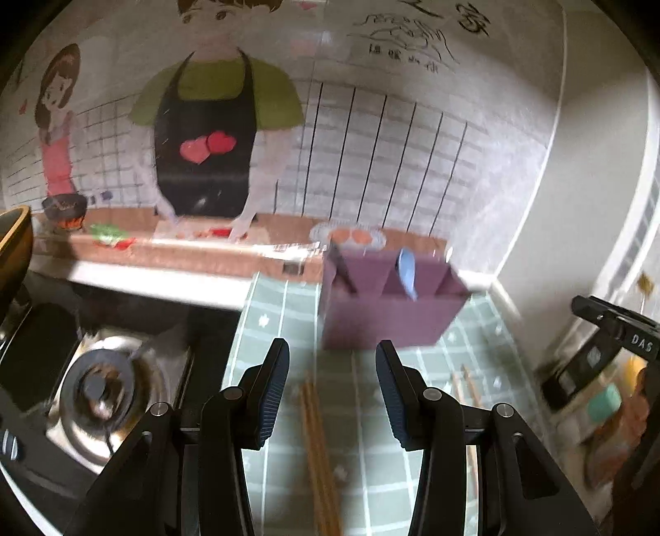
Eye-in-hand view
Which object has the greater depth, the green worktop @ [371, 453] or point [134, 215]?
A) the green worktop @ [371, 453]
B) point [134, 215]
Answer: B
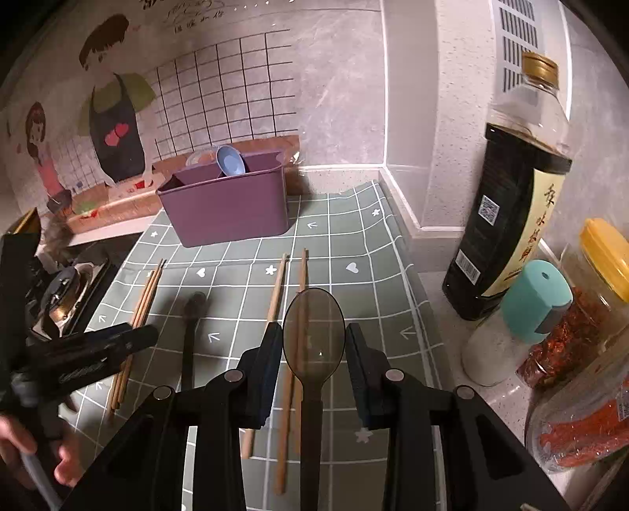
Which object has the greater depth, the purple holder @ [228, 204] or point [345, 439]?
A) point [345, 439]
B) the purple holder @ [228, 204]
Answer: B
